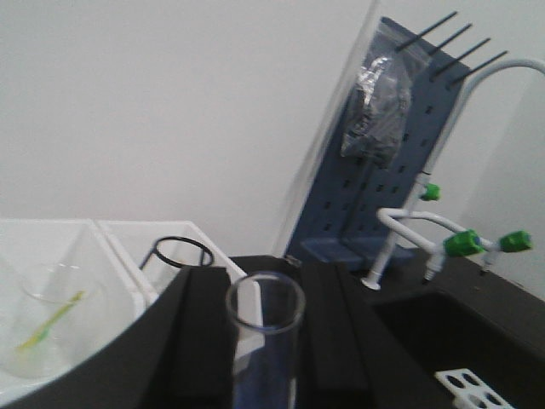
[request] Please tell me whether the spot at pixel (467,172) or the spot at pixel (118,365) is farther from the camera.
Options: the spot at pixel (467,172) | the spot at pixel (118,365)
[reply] the spot at pixel (467,172)
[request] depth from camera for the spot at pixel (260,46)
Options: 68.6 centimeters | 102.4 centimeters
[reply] 68.6 centimeters
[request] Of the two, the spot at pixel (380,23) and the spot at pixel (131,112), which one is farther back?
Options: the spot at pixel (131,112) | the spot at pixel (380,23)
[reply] the spot at pixel (380,23)
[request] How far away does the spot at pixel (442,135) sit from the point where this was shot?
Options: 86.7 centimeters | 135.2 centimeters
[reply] 86.7 centimeters
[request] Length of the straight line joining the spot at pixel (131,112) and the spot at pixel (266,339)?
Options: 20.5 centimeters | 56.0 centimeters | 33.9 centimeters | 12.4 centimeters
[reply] 56.0 centimeters
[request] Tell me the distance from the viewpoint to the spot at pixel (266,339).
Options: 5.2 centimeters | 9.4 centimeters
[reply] 9.4 centimeters
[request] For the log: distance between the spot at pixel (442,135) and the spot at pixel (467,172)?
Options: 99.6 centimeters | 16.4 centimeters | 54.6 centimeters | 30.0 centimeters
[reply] 54.6 centimeters
